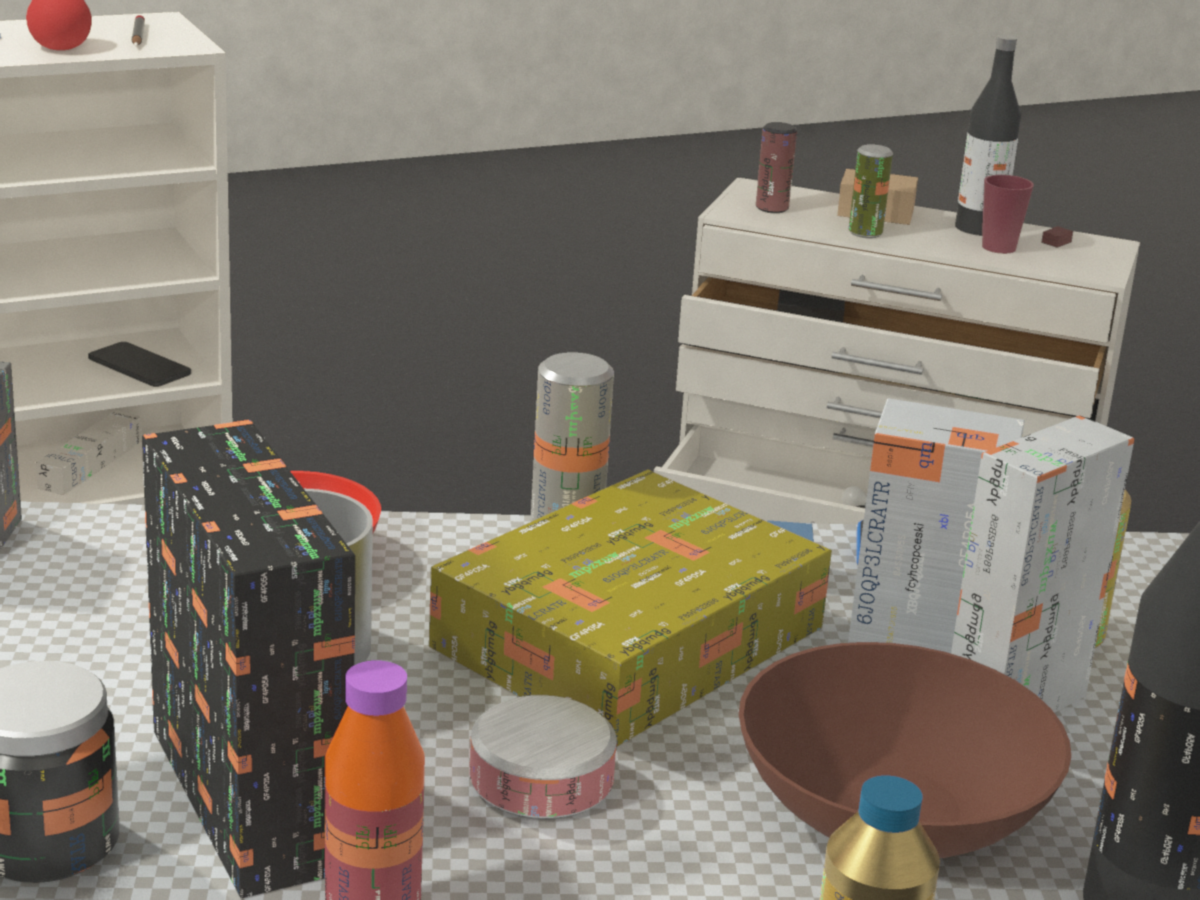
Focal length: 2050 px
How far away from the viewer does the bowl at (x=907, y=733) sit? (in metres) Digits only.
1.26

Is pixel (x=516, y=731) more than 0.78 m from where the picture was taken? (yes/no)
Yes

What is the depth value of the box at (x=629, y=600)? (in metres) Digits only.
1.29

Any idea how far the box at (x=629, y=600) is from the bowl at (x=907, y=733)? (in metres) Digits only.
0.19

